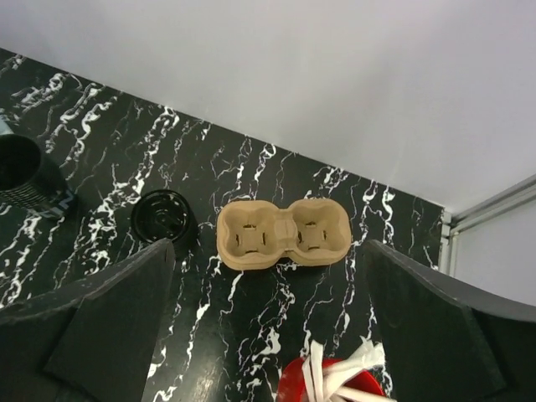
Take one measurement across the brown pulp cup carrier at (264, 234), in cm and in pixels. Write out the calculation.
Real span ≈ 21.7 cm
Edge pixels: (217, 236), (350, 231)
Span in the image = √((350 - 217)² + (236 - 231)²) = 133 px
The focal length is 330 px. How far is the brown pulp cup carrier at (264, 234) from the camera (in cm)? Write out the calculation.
Distance from the camera = focal length · real span / span in the image = 330 · 21.7 / 133 = 53.8 cm
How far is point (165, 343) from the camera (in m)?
0.507
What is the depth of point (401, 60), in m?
0.411
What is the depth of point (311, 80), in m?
0.489
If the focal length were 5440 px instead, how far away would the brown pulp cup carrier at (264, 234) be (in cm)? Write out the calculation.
Distance from the camera = focal length · real span / span in the image = 5440 · 21.7 / 133 = 887.6 cm
